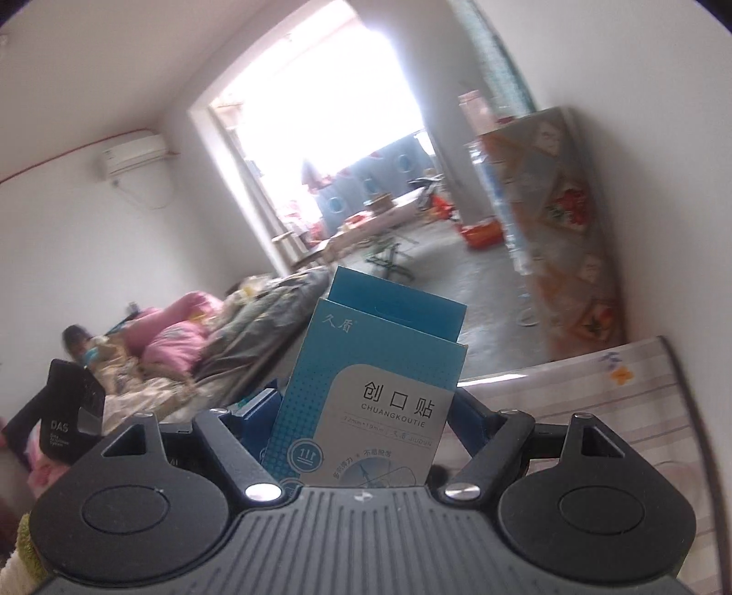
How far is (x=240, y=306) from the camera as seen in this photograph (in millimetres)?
1439

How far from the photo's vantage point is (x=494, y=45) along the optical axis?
89.0 centimetres

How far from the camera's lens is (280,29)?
2.179m

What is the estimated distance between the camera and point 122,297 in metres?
2.404

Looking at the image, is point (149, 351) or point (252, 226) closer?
point (149, 351)

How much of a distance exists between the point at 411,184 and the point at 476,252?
1500mm

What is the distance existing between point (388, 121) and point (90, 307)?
341.6cm

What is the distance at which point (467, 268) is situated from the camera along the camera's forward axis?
2071mm

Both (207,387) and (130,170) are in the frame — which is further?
(130,170)

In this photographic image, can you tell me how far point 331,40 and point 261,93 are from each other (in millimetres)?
1087

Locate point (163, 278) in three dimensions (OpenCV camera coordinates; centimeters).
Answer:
(-189.4, -32.7, 279.1)

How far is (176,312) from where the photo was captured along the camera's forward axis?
1364 mm

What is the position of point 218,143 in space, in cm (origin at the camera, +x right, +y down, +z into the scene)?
(-152.8, -175.9, 300.5)

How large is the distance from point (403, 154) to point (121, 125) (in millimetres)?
3117

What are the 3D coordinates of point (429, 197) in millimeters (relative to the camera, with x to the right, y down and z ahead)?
(611, -1119, 3137)

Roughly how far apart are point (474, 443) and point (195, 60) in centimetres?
359.2

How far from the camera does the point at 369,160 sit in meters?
3.717

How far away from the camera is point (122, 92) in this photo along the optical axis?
1.959 m

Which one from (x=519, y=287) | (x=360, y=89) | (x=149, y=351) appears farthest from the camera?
(x=360, y=89)

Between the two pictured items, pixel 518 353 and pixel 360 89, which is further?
pixel 360 89

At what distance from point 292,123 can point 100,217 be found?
2.360m

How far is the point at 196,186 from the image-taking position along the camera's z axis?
3099mm

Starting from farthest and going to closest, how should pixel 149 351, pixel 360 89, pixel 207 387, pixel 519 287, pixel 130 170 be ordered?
pixel 360 89 → pixel 130 170 → pixel 519 287 → pixel 149 351 → pixel 207 387
